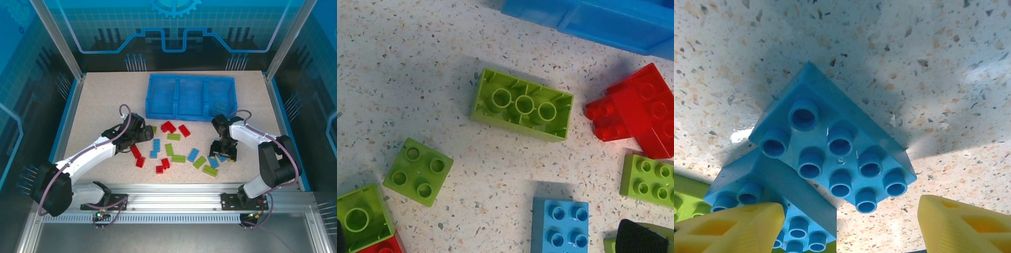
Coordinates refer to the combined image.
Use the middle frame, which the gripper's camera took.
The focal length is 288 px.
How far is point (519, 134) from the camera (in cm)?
20.5
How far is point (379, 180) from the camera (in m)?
0.183
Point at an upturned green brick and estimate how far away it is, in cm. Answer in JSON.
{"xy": [522, 104], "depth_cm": 19.4}
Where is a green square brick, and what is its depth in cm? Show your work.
Location: (417, 172)
Edge pixels: (394, 160), (442, 184)
Size in the image = √((442 − 394)² + (184 − 160)²) = 54 px
True size ≈ 3.1 cm
Distance = focal length × true size / size in the image = 288 × 3.1 / 54 = 16.5 cm
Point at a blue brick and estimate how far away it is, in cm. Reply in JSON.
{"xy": [559, 249], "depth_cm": 18.0}
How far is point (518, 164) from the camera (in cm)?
20.2
